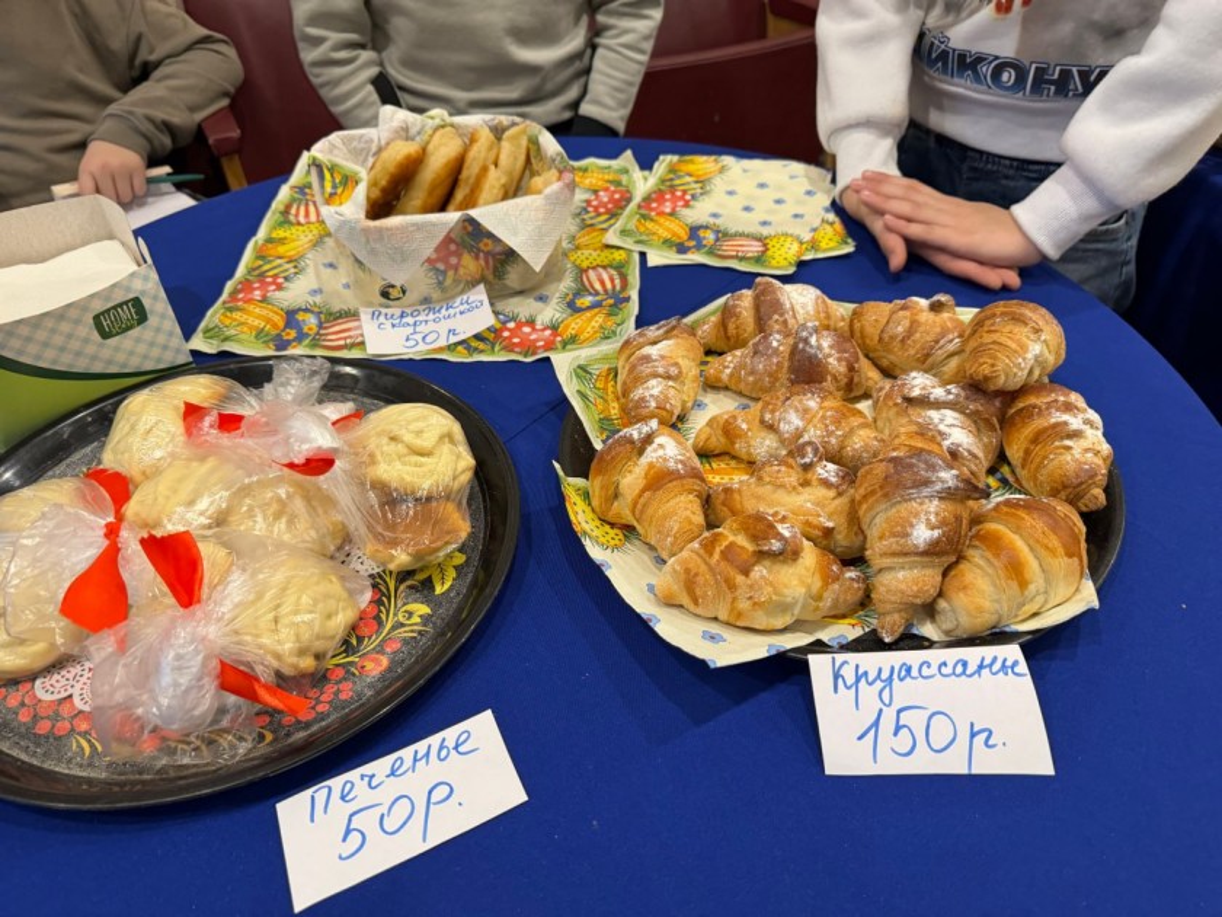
Guess the length of the napkin with fruit pattern at column 338, row 286. Use a full sentence.
The length of the napkin with fruit pattern at column 338, row 286 is about 36.3cm.
How long does the black metal tray at column 1094, row 526 measure from end to end? Use a full sentence.
Measured end to end, the black metal tray at column 1094, row 526 is approximately 33.1cm.
From the image, estimate how long the platter of croissants at column 853, row 466 really is. Use a full sentence.
At its longest, the platter of croissants at column 853, row 466 measures roughly 34.3cm.
The black metal tray at column 1094, row 526 from the plastic-wrapped cookie at column 237, row 501, distance? Use a full sentence.
The straight-line distance between the black metal tray at column 1094, row 526 and the plastic-wrapped cookie at column 237, row 501 is 52.0cm.
I need to know which of the black metal tray at column 1094, row 526 and the napkin with fruit pattern at column 338, row 286 is farther from the camera. Use a full sentence.
Between the napkin with fruit pattern at column 338, row 286 and the black metal tray at column 1094, row 526, the one that lies farther from the camera is the napkin with fruit pattern.
How long is the plastic-wrapped cookie at column 237, row 501, measured along its longest visible side? Use a full sentence.
End to end, the plastic-wrapped cookie at column 237, row 501 spans about 12.5cm.
